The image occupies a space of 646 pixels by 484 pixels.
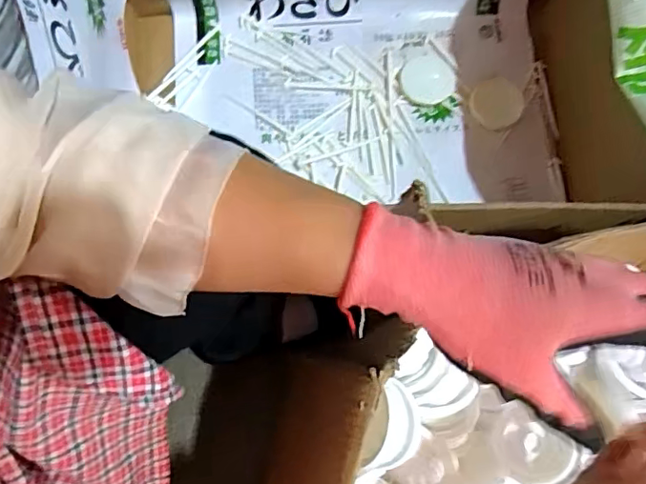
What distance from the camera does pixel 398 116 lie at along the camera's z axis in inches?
32.78

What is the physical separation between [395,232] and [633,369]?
1.179 feet

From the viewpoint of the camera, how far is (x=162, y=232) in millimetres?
256

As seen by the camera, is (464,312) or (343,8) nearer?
(464,312)

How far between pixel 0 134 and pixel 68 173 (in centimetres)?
3.2

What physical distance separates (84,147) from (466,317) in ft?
0.630

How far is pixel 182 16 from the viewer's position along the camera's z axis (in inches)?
33.64

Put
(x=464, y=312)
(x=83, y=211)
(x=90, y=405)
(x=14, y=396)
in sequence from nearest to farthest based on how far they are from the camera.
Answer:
(x=464, y=312) → (x=83, y=211) → (x=14, y=396) → (x=90, y=405)

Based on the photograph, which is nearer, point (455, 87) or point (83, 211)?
point (83, 211)

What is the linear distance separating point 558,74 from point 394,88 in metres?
0.256

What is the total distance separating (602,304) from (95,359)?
11.42 inches

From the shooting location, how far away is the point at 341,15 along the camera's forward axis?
0.866 meters

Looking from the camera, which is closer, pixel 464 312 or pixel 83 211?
pixel 464 312

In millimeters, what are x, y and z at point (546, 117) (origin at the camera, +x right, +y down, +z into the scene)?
(342, -191, 814)

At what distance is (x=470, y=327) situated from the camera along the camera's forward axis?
8.95 inches

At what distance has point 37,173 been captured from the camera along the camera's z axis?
25.5 centimetres

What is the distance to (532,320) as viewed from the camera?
0.737ft

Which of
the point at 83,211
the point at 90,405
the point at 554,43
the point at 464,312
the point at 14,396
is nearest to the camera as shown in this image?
the point at 464,312

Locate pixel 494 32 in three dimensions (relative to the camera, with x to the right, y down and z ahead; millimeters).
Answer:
(281, -342, 869)

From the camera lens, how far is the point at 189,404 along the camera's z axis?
725 mm

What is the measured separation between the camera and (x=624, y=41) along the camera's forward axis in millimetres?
559

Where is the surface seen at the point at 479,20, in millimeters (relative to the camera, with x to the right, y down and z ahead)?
(257, -364, 873)
